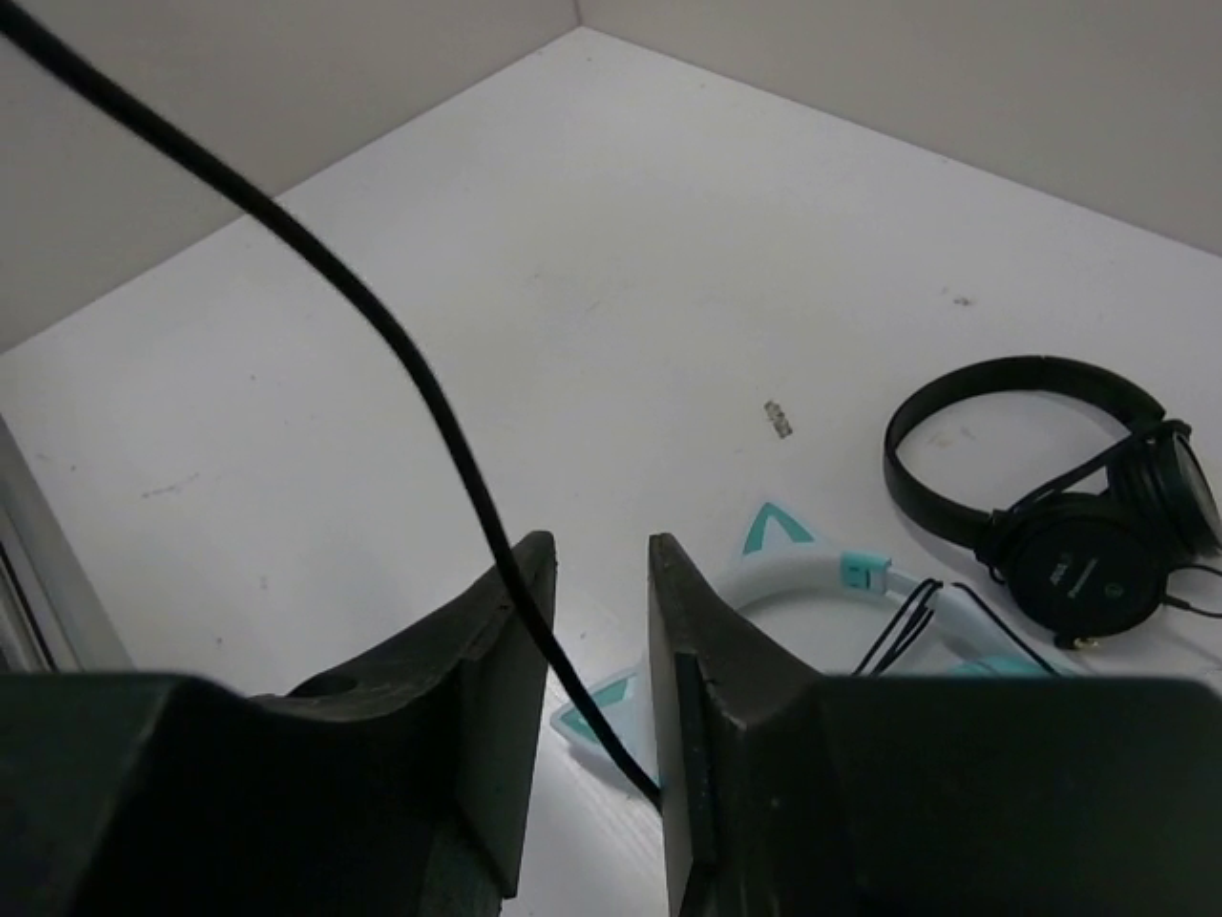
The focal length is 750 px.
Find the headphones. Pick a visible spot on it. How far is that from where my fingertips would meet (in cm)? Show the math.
Where the fingertips would meet: at (598, 549), depth ≈ 14.9 cm
Headphones: at (1083, 562), depth ≈ 35.0 cm
Ahead = object depth − fingertip depth = 35.0 − 14.9 = 20.1 cm
Right of the fingertips ≈ 22.1 cm
Down from the fingertips ≈ 3.3 cm
Total distance = √(ahead² + right² + down²) = √(20.1² + 22.1² + 3.3²) = 30.1 cm
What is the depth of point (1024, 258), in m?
0.539
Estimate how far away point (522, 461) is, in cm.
48.8
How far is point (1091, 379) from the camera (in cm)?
43.7
